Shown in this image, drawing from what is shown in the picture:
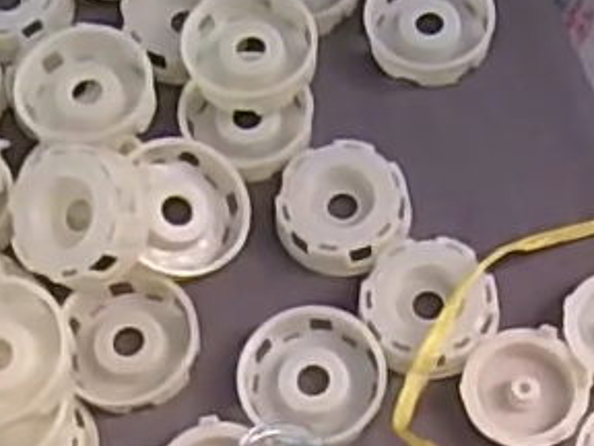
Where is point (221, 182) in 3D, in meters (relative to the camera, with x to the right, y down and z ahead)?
(-0.034, -0.018, 0.541)

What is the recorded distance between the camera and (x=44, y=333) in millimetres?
474

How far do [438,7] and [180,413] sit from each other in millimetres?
231

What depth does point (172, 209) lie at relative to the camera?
52.4 centimetres

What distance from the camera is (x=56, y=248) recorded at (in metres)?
0.498

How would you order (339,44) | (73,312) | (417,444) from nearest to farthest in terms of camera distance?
(417,444) → (73,312) → (339,44)

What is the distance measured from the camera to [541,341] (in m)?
0.483

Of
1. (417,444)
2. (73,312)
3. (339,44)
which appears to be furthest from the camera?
(339,44)

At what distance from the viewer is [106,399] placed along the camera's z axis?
0.503m

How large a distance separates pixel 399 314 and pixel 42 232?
0.513 feet

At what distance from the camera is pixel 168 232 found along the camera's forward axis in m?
0.521

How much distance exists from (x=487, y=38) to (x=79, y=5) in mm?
205

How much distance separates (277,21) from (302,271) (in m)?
0.121

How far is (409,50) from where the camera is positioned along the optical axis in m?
0.563

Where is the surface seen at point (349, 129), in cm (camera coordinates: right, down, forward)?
(2.5, -4.3, 54.4)

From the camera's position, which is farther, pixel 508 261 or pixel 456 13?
pixel 456 13

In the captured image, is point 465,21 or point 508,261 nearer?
point 508,261

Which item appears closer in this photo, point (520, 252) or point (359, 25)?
point (520, 252)

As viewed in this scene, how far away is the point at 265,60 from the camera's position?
21.43 inches

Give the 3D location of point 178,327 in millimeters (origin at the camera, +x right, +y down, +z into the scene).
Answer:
(-52, 46, 513)

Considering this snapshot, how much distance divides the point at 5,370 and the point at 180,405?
75 millimetres

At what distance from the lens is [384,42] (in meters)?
0.564
